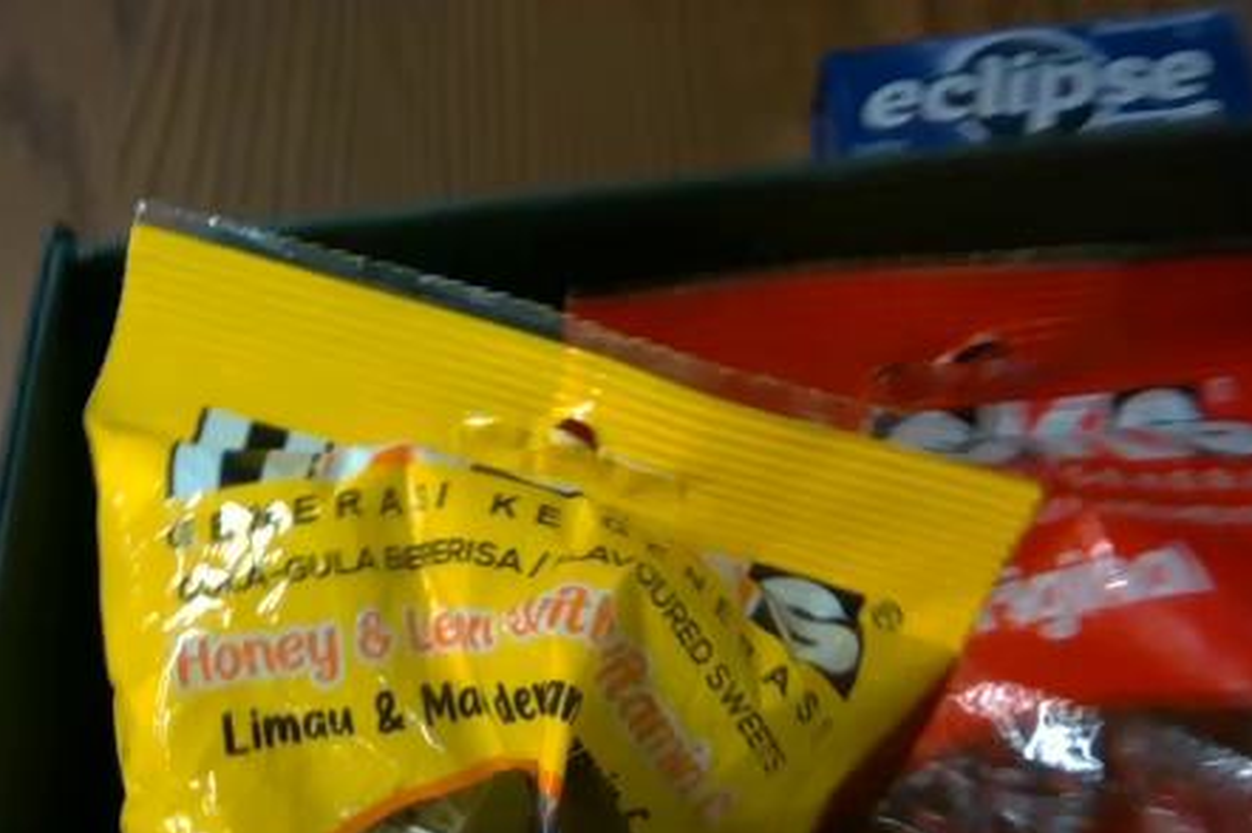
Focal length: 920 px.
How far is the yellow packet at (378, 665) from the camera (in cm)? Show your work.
True size: about 8.5 cm
Edges: (103, 590), (830, 788)
Size in pixels = sqrt((830 - 103)^2 + (788 - 590)^2) = 753 px
Depth = focal length * true size / size in pixels = 920 * 8.5 / 753 = 10.4 cm
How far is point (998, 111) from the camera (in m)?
0.173
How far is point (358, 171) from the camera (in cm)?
21.9
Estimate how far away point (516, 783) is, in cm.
8.9
